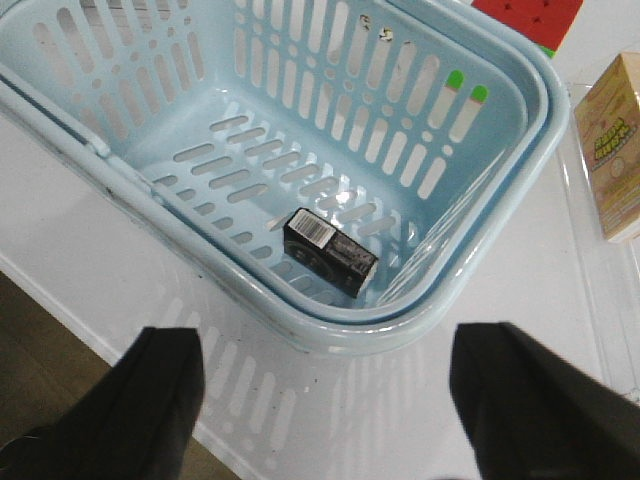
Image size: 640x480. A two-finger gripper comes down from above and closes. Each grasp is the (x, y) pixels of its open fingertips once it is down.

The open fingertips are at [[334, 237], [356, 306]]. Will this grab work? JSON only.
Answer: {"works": false, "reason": "blocked"}

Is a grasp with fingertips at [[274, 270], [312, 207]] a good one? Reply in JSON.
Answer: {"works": true}

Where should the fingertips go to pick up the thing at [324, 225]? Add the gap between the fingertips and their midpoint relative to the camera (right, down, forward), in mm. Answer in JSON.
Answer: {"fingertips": [[292, 286], [344, 222]], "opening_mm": 71, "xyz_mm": [2, 20, 390]}

